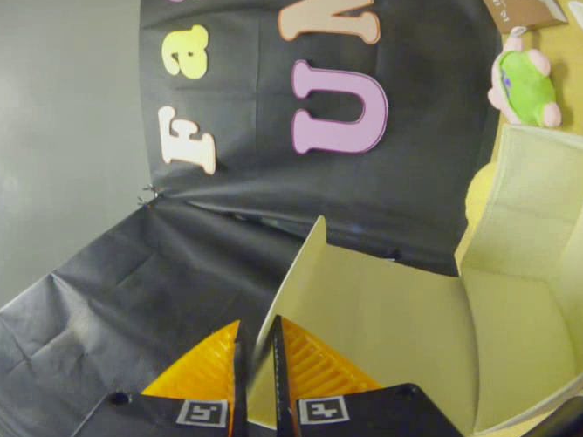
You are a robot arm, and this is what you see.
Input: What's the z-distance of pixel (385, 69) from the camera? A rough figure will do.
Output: about 70 cm
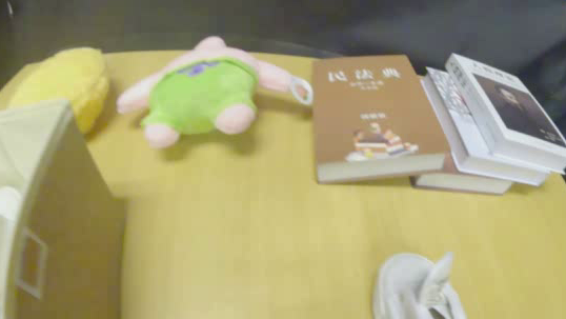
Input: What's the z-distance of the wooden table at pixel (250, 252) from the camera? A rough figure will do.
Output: about 36 cm
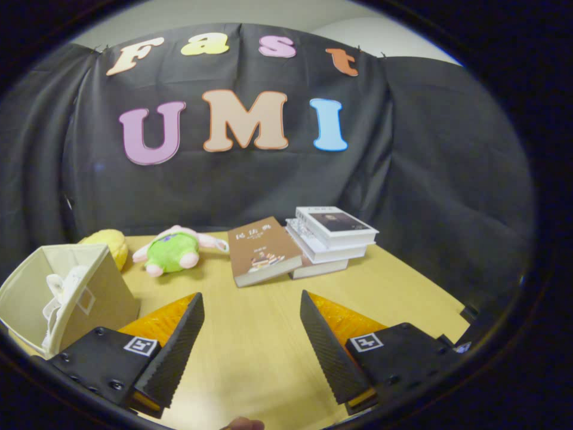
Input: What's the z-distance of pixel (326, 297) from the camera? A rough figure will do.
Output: about 40 cm
